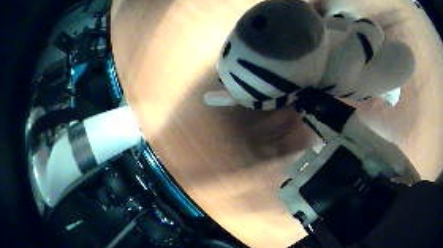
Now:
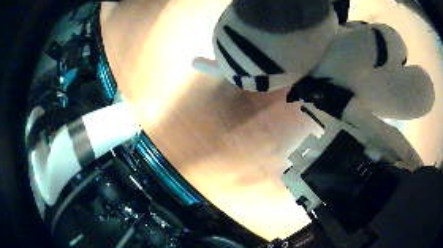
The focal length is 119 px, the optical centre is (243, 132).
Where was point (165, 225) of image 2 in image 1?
[166, 221]
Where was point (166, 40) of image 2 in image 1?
[173, 37]
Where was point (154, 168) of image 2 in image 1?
[158, 174]
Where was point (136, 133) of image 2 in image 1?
[142, 140]
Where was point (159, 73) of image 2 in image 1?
[162, 77]
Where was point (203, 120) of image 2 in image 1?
[211, 140]
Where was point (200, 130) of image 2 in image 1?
[207, 150]
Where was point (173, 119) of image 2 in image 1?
[177, 132]
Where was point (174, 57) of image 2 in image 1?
[180, 59]
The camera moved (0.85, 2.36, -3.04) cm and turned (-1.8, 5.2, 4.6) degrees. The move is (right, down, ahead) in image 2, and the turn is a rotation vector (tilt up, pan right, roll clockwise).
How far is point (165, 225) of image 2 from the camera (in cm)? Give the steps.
Match in image 1: (166, 221)
Lens distortion: too large to triangulate
Depth ≈ 131.9 cm
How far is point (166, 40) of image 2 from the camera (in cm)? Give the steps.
Match in image 1: (173, 37)
Lens distortion: too large to triangulate
Depth ≈ 11.8 cm
